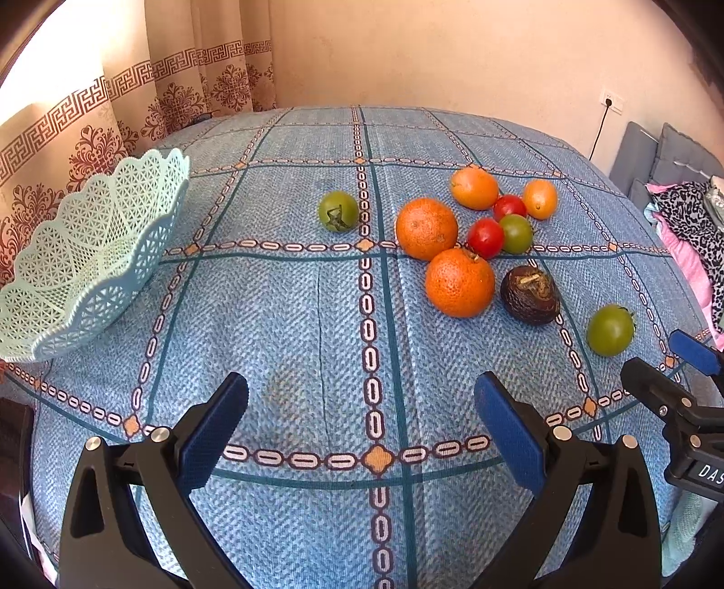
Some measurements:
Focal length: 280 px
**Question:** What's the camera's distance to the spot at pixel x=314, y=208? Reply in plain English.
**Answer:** I'd say 8 in.

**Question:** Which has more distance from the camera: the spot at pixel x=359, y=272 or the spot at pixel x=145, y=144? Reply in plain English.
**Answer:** I think the spot at pixel x=145, y=144.

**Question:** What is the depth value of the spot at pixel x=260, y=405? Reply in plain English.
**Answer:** About 5 in from the camera.

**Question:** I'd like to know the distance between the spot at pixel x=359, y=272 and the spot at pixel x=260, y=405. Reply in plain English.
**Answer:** About 4 in, straight-line.

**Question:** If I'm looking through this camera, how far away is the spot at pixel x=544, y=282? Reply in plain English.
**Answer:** I'd estimate 5 in.

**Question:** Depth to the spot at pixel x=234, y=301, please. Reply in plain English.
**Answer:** That's 6 in.

